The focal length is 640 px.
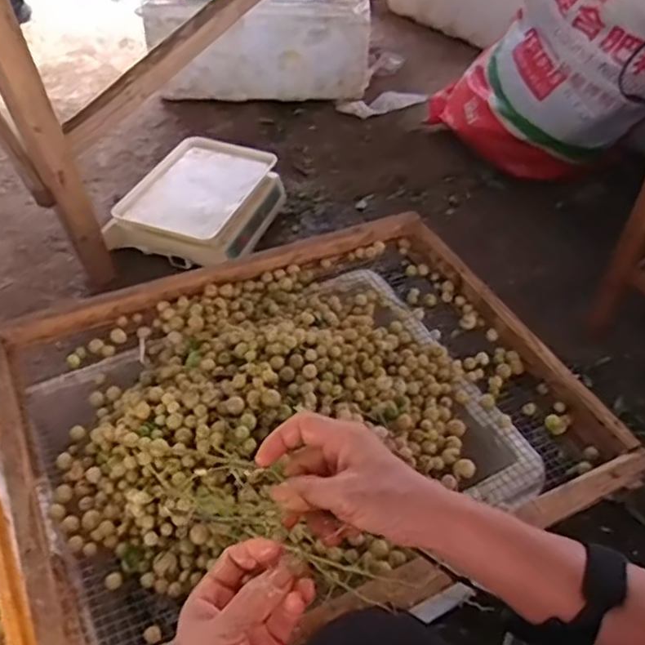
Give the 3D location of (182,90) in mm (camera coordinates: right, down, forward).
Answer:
(-368, -611, 1707)

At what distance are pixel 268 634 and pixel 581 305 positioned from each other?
101.2 centimetres

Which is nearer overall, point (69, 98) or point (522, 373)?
point (522, 373)

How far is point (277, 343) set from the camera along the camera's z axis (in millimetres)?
686

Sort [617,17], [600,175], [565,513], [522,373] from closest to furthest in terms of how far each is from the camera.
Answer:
[565,513], [522,373], [617,17], [600,175]

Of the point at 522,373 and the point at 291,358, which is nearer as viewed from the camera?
the point at 291,358

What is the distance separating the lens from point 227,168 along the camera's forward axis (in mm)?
1394

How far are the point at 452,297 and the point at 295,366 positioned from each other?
10.56 inches

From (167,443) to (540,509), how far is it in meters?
0.36

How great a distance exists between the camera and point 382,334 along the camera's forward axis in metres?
0.76

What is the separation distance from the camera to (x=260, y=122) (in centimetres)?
174.2

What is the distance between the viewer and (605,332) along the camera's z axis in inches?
46.85

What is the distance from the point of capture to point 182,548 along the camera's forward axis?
571 millimetres

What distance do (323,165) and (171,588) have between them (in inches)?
47.18

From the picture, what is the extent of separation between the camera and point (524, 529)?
0.39m

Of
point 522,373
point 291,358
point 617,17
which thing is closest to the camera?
point 291,358

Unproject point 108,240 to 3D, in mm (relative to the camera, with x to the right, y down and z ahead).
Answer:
(-420, -161, 1268)

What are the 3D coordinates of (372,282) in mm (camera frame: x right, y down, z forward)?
(66, -53, 848)

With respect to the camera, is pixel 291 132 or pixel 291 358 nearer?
pixel 291 358

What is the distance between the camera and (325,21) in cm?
163.3

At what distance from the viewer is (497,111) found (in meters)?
1.43

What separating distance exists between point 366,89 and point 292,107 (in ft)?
0.88

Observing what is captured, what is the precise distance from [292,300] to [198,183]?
0.64 meters
